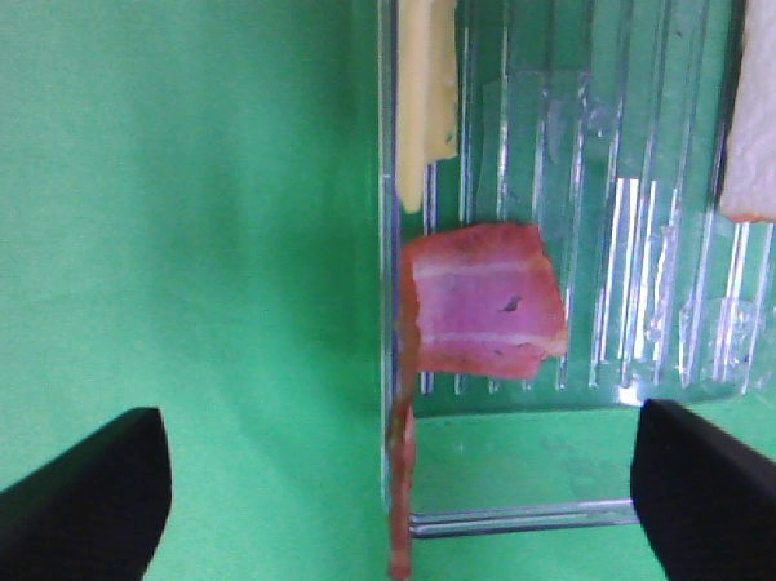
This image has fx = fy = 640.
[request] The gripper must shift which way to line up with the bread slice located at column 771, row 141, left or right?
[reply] Going by the photo, right.
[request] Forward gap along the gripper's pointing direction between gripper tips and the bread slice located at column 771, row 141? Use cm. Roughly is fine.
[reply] The bread slice located at column 771, row 141: 7 centimetres.
